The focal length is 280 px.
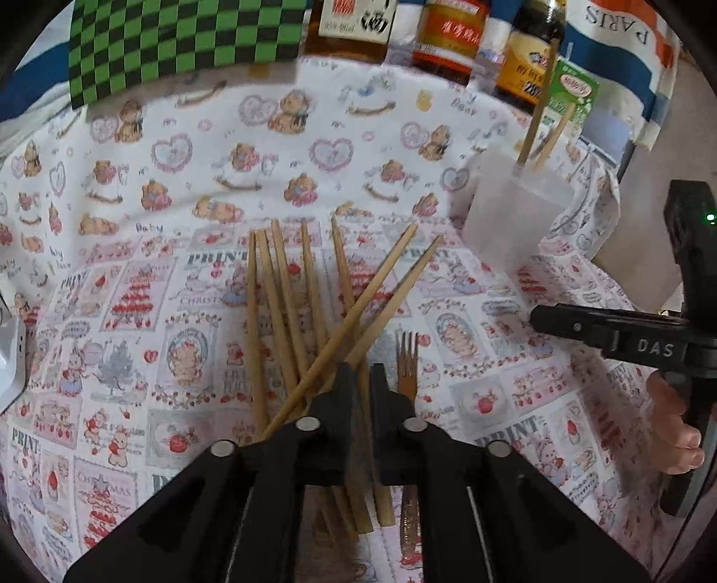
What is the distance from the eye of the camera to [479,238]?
0.780ft

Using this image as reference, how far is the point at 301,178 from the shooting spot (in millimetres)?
214

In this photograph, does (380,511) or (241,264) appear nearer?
(380,511)

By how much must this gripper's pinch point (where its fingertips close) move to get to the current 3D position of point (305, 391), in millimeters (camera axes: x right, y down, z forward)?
(-26, 13, 5)

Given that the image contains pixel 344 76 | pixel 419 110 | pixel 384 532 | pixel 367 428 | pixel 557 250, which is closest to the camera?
pixel 384 532

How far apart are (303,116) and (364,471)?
0.230 meters

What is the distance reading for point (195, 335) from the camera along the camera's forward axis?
5.80 inches

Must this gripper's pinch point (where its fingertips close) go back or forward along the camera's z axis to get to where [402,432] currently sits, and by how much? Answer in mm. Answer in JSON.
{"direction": "back", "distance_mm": 57}

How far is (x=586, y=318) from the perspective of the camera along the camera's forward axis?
120 mm

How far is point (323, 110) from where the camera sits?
0.171 meters

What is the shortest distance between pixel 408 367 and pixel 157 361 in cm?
15.2

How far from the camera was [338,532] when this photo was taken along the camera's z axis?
0.299 feet

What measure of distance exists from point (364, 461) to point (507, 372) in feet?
0.371

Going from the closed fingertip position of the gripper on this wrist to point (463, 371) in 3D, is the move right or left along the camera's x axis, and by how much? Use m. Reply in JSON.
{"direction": "right", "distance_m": 0.068}

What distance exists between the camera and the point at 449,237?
263 millimetres

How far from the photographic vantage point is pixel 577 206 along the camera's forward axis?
0.307 m

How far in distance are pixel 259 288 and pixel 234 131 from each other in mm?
121

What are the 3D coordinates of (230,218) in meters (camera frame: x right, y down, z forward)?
(-0.113, -0.073, 0.221)

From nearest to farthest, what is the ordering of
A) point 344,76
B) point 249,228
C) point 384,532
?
point 384,532 → point 344,76 → point 249,228

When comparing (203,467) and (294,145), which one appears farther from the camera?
(294,145)

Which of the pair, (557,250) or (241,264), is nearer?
(241,264)

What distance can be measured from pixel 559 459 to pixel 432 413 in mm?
101

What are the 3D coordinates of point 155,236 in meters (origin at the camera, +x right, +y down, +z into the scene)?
(-0.186, -0.058, 0.200)

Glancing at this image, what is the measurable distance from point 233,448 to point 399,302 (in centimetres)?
14.8

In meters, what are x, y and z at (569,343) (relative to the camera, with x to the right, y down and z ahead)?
(0.191, 0.040, 0.191)

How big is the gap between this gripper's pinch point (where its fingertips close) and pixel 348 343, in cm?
3.4

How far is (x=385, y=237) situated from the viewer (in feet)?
0.792
